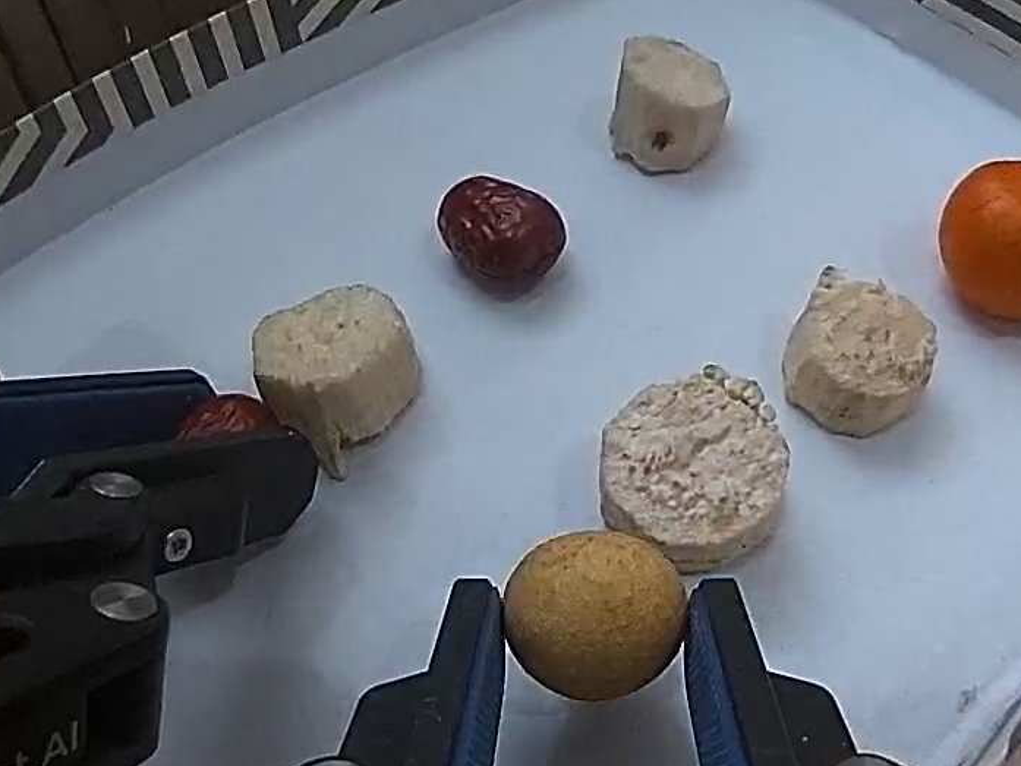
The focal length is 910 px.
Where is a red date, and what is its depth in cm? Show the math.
Position in the image: (500, 230)
Opposite edges: (462, 267), (536, 194)
Apparent size = sqrt((536 - 462)^2 + (267 - 194)^2) = 104 px
Real size ≈ 2.1 cm
Distance = focal length * real size / apparent size = 910 * 2.1 / 104 = 18.4 cm
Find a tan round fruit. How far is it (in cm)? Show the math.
Position in the image: (589, 599)
Opposite edges: (504, 616), (684, 616)
Apparent size = 684 - 504 = 180 px
Real size ≈ 2.4 cm
Distance = focal length * real size / apparent size = 910 * 2.4 / 180 = 12.1 cm
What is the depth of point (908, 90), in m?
0.23
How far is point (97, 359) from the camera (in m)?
0.18
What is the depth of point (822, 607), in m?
0.14
